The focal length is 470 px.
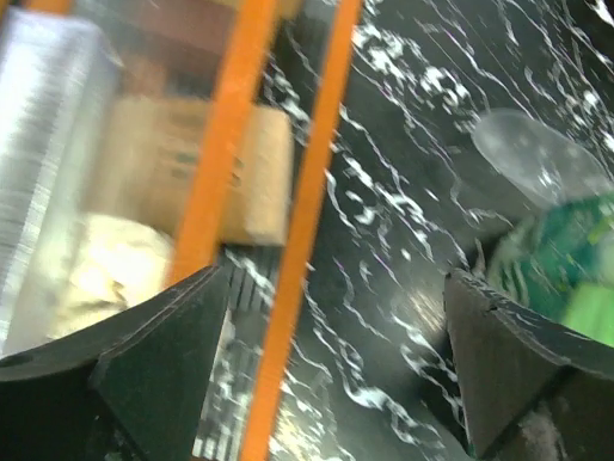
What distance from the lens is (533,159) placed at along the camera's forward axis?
0.401m

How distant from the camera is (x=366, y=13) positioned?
453 millimetres

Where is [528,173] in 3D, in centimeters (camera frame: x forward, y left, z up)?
(38.8, -19.1, 4.9)

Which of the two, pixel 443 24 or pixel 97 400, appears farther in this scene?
pixel 443 24

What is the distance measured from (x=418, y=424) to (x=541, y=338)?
320 mm

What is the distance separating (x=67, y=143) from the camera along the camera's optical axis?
0.238 meters

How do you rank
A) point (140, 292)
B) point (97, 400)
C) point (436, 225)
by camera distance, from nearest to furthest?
point (97, 400)
point (140, 292)
point (436, 225)

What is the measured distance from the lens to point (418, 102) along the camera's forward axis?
0.431 metres

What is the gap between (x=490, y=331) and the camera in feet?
0.338

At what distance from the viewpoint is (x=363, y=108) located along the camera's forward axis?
432 millimetres

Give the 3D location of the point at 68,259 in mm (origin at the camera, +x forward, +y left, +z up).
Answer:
(261, 129, -16)

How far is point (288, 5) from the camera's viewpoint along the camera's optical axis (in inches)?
14.63

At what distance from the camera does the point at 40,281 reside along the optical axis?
0.782ft

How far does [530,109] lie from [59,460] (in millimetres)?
457

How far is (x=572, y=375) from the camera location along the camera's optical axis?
68 millimetres

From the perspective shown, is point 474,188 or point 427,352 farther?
point 474,188

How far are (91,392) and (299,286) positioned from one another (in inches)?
12.09

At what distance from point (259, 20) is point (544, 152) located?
0.936 feet

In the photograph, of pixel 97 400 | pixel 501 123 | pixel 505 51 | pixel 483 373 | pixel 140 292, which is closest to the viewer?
pixel 97 400

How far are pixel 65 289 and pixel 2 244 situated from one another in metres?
0.047

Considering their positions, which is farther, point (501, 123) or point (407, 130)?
point (407, 130)

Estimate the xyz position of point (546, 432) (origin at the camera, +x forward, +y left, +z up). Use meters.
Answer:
(0.074, -0.039, -0.033)

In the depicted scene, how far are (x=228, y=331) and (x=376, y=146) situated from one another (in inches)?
8.21
